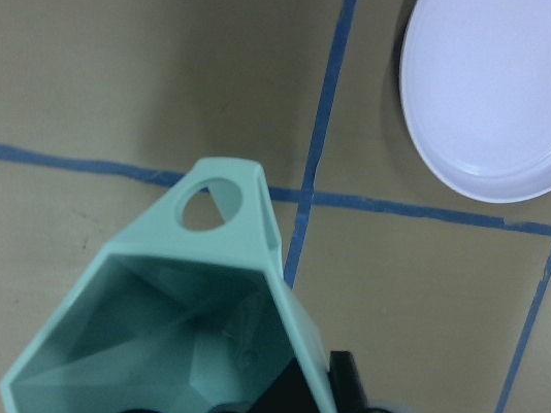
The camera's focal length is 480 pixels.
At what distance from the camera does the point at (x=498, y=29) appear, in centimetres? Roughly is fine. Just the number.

34

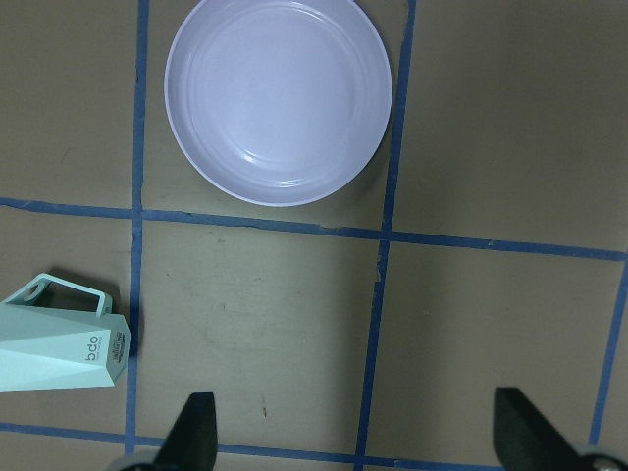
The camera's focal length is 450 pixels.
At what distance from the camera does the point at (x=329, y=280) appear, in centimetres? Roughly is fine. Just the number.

45

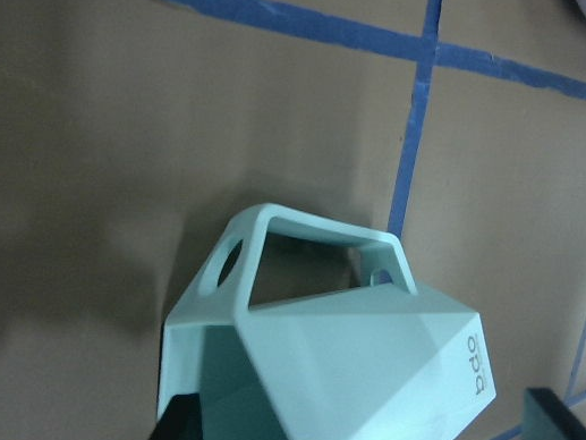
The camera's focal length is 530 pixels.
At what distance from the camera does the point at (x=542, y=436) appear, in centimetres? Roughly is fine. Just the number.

13

